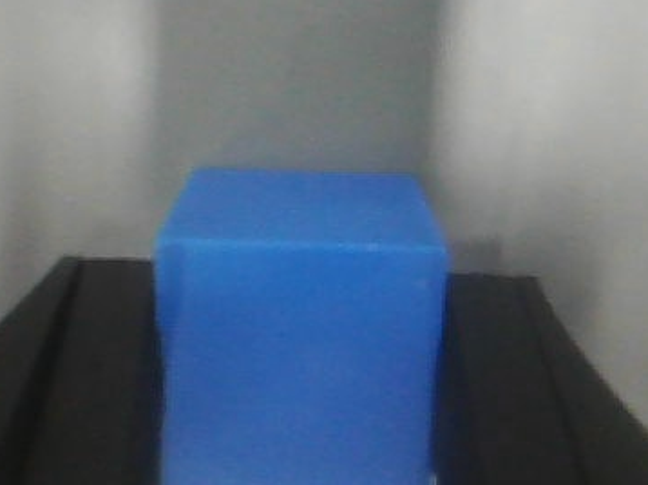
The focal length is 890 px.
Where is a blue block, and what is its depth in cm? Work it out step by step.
Pixel: (301, 279)
Edge pixels: (161, 333), (438, 340)
Size in the image = √((438 − 161)² + (340 − 333)²) = 277 px
True size ≈ 3.4 cm
Distance = focal length × true size ÷ size in the image = 890 × 3.4 ÷ 277 = 10.9 cm
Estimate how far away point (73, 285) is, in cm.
11.0
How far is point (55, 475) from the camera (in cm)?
8.1
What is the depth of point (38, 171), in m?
0.142
